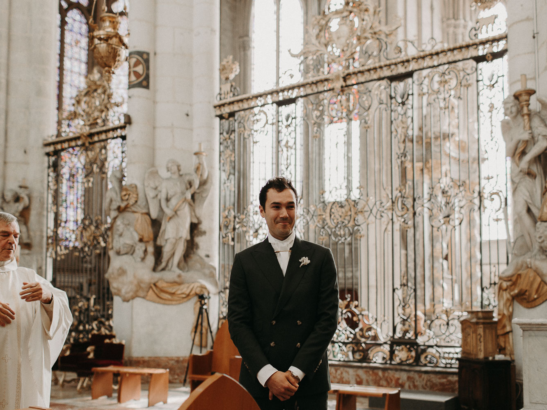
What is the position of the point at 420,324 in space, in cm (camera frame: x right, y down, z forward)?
(209, 170, 913)

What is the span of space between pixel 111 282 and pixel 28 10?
6178mm

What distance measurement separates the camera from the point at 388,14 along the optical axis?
12.5 m

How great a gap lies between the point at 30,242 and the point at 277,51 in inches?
401

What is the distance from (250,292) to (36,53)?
35.2 feet

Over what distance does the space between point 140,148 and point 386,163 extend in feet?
15.3

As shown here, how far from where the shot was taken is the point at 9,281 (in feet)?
13.1

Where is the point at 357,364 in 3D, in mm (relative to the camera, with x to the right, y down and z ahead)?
(1037, 1980, 7955)

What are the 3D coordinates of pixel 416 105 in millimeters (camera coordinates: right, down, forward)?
(2864, -1982, 12853)

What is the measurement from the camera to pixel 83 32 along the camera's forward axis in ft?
70.1

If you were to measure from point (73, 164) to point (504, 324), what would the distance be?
8160 mm

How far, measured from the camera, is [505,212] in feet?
23.3

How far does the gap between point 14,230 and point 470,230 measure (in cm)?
536

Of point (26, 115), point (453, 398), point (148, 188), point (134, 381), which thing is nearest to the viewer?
point (453, 398)

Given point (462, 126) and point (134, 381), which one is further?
point (462, 126)

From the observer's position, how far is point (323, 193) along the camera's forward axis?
8920 millimetres

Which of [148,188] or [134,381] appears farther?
[148,188]

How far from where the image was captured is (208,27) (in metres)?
9.84

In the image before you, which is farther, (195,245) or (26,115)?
(26,115)

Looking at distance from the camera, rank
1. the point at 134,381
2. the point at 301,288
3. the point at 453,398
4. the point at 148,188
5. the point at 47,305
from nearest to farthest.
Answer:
1. the point at 301,288
2. the point at 47,305
3. the point at 453,398
4. the point at 134,381
5. the point at 148,188

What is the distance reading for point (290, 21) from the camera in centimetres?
1954

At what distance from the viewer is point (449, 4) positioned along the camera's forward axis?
15021mm

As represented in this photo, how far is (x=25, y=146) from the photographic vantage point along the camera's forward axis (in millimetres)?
12108
